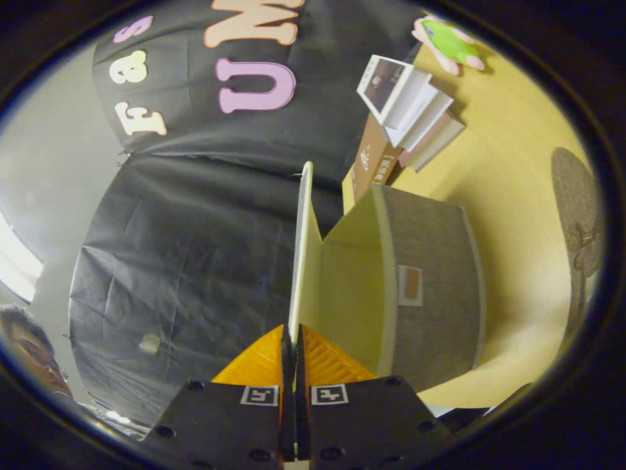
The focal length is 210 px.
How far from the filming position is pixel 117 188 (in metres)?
0.795

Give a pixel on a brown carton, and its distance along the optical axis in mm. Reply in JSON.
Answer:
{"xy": [374, 160], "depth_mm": 470}

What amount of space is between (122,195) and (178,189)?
1.219 ft

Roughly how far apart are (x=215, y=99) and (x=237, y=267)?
2.673 ft

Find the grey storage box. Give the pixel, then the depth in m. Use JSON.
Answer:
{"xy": [436, 287], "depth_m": 0.178}

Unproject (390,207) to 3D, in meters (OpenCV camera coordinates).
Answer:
(0.080, -0.032, 0.208)

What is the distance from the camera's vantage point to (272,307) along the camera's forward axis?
767 millimetres

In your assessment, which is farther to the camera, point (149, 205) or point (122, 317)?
point (149, 205)

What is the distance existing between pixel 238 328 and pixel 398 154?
32.16 inches

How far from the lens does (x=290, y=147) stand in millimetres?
901

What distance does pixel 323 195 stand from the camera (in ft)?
3.277

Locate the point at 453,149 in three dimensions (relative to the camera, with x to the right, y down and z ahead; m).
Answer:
(0.256, -0.178, 0.293)

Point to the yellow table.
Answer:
(514, 163)

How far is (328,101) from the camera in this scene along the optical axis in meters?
0.662

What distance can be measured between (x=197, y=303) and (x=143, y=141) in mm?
1049

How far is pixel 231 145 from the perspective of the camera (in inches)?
35.29

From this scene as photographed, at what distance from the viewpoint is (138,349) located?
0.546 metres

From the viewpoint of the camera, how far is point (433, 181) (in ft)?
1.166

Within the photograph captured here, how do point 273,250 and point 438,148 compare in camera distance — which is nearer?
point 438,148

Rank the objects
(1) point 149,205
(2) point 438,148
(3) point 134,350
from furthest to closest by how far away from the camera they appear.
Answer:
(1) point 149,205 → (3) point 134,350 → (2) point 438,148
